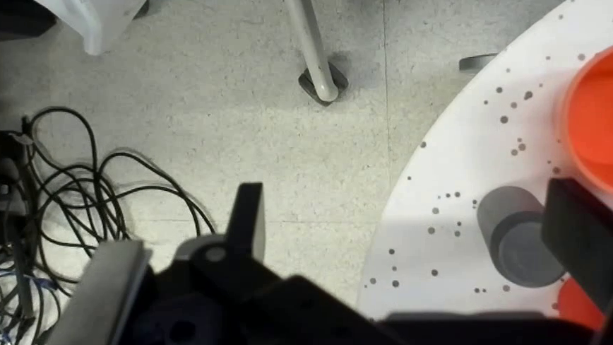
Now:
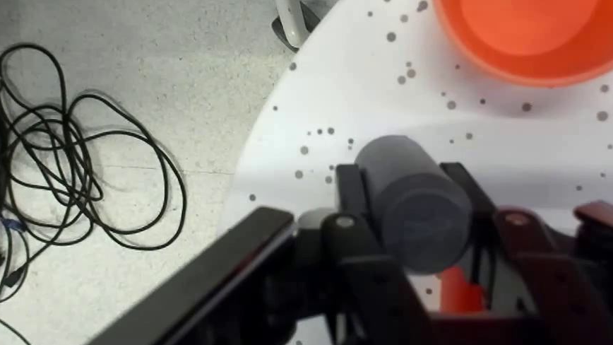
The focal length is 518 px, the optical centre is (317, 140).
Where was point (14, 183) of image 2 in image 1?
[45, 242]
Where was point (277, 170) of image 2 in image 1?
[413, 227]
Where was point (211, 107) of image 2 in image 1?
[241, 158]
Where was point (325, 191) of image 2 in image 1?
[454, 242]
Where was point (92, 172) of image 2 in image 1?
[125, 227]
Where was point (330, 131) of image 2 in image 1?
[457, 194]
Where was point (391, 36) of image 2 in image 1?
[504, 119]
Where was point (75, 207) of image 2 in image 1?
hidden
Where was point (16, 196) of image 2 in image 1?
[47, 255]
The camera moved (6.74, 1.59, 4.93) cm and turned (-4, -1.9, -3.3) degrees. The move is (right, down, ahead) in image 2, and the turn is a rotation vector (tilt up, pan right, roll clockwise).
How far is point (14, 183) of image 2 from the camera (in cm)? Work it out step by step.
In image 1: (45, 242)
Lens distortion: small
With the camera's turn undone = (45, 242) rotated by (4, 1.9, 3.3) degrees = (65, 189)
Disparity in x = 65 - 14 = 51 px
Pixels from centre = 65 - 317 = -252 px
Depth = (focal length · move right - pixels from centre · move ahead) / disparity = (518 · 6.74 - (-252) · 4.93) / 51 = (3491.32 - (-1242.36)) / 51 = 4733.68 / 51 = 92.8 cm
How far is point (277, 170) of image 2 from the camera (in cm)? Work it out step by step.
In image 1: (413, 227)
Lens distortion: small
With the camera's turn undone = (413, 227) rotated by (4, 1.9, 3.3) degrees = (426, 196)
Disparity in x = 426 - 277 = 149 px
Pixels from centre = 426 - 317 = 109 px
Depth = (focal length · move right - pixels from centre · move ahead) / disparity = (518 · 6.74 - 109 · 4.93) / 149 = (3491.32 - 537.37) / 149 = 2953.95 / 149 = 19.8 cm
